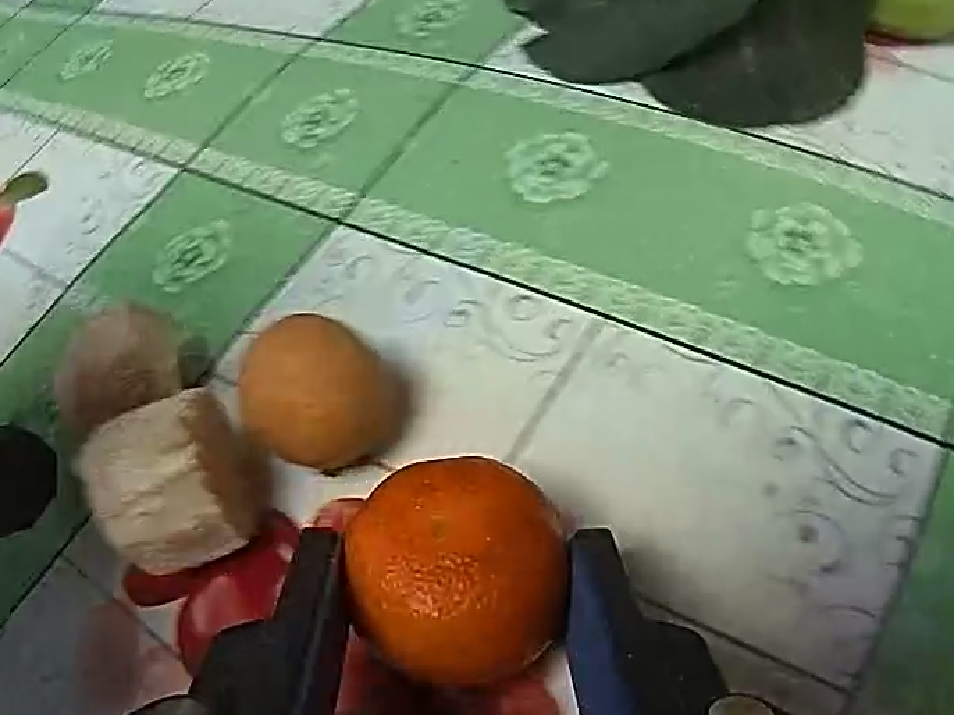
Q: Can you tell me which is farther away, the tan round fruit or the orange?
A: tan round fruit
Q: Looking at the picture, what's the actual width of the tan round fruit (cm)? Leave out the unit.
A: 2.8
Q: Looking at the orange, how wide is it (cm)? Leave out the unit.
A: 2.9
